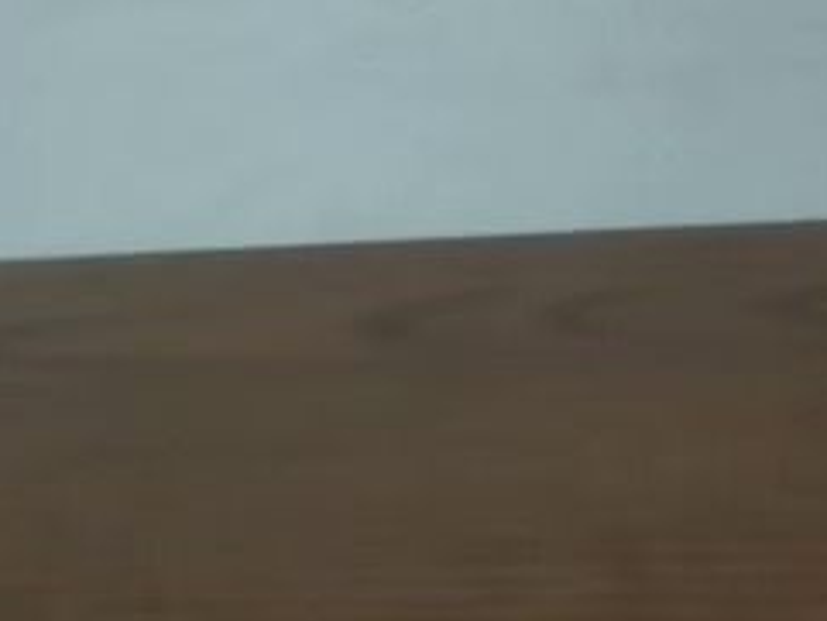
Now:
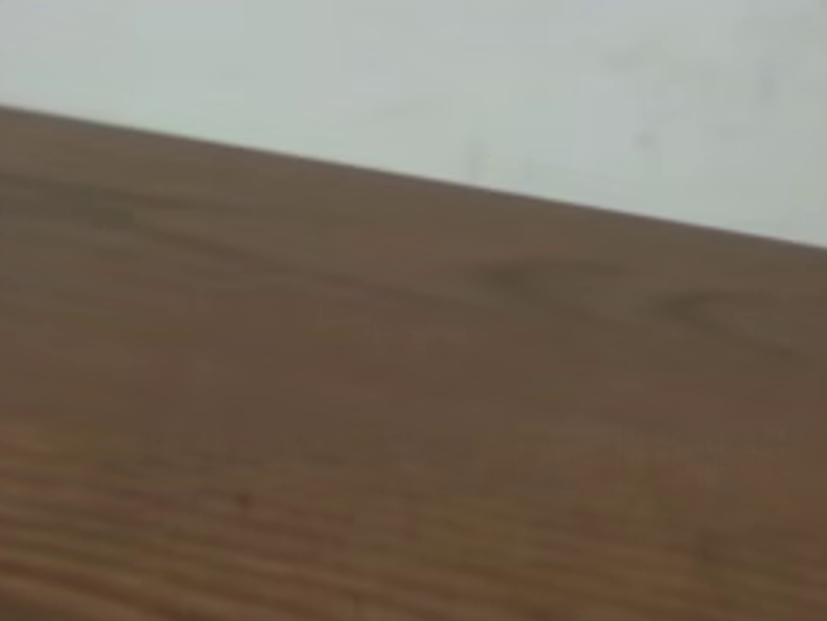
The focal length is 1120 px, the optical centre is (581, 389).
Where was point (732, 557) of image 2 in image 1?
[650, 551]
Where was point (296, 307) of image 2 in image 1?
[179, 401]
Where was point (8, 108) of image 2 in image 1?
out of view
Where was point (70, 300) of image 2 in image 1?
out of view
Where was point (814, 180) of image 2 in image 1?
[672, 162]
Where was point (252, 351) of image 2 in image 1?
[140, 456]
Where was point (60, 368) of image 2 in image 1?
out of view
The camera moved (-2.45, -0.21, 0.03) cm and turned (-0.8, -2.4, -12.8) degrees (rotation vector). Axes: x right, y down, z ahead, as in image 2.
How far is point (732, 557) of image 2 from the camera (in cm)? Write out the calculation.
Same point in image 1: (650, 551)
Lens distortion: small
Without the rotation = (650, 551) rotated by (0.8, 2.4, 12.8) degrees = (661, 552)
Disparity in x = 661 − 732 = -71 px
Pixels from centre = 661 − 581 = 80 px
Depth = (focal length × move right − pixels from centre × move ahead) ÷ disparity = (1120 × (-2.45) − 80 × 0.03) ÷ (-71) = (-2744 − 2.4) ÷ (-71) = -2746.4 ÷ (-71) = 38.7 cm
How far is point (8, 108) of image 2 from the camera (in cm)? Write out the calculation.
Same point in image 1: out of view, so can't triangulate
Estimated depth ≈ 59.3 cm
